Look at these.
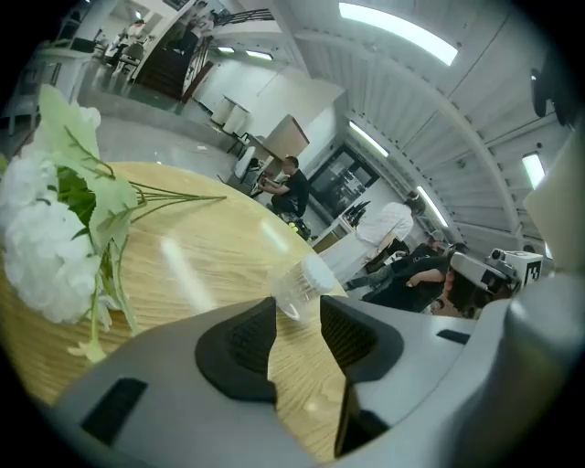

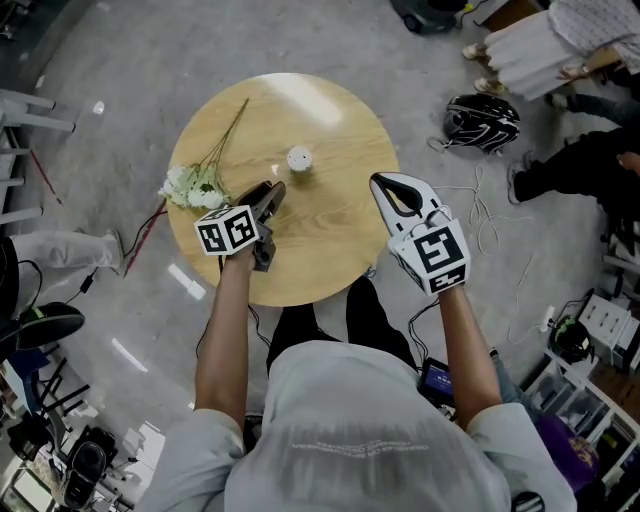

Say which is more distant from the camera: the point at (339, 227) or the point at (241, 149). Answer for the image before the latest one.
The point at (241, 149).
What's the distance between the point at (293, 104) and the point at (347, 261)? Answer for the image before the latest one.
Around 11.7 ft.
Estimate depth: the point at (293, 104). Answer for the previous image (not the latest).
Around 8.5 ft.
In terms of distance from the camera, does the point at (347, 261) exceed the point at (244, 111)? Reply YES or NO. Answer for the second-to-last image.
NO.
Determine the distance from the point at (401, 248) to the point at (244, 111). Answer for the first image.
Around 21.1 ft.
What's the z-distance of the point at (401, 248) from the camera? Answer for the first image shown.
Around 13.9 ft.
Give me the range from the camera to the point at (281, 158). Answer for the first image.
Around 7.9 ft.
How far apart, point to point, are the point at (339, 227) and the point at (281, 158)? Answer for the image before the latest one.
Around 5.5 ft.
